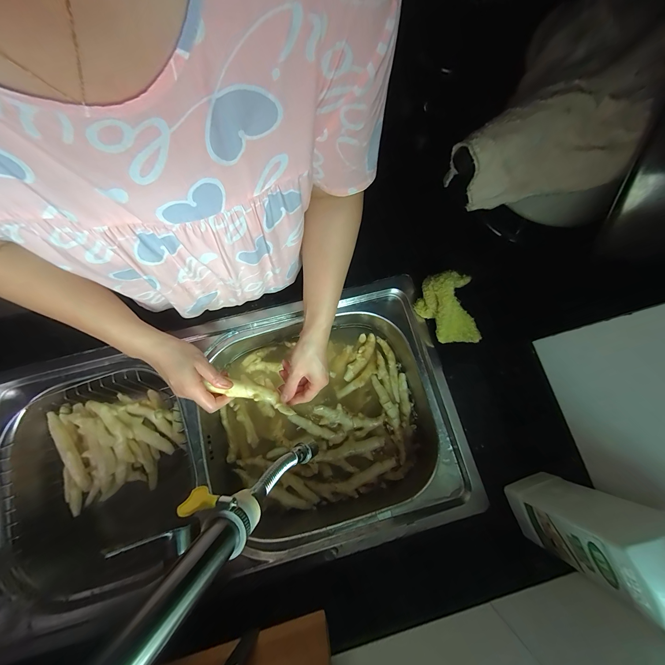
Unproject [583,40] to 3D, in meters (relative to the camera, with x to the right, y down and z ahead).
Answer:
(0.277, -0.323, 0.317)

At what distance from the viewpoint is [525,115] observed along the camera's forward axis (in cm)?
29.7

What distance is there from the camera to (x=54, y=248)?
9.82 inches

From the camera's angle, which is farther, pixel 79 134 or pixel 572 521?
pixel 572 521

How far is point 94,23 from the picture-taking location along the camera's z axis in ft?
0.47

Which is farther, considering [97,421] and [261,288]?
[97,421]

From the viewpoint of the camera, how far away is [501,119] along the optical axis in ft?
0.99

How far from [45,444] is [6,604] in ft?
0.76

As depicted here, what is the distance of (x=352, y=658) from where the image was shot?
313mm

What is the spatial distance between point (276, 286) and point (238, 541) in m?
0.34

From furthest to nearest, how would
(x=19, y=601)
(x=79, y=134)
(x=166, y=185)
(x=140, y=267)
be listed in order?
(x=19, y=601)
(x=140, y=267)
(x=166, y=185)
(x=79, y=134)

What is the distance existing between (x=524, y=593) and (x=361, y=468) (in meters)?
0.27

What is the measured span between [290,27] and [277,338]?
0.48m

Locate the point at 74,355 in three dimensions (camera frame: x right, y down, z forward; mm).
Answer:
(-429, 39, 478)

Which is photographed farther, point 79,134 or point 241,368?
point 241,368

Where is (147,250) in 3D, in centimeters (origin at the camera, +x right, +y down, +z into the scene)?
(-17.9, -8.0, 27.8)

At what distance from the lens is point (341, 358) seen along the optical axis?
23.85 inches

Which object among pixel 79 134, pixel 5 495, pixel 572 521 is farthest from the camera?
pixel 5 495

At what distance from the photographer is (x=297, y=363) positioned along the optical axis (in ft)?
1.35

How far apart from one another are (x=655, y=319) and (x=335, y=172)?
0.34 meters

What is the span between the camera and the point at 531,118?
29.5 centimetres

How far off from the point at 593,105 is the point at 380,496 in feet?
2.03

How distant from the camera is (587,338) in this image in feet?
1.18
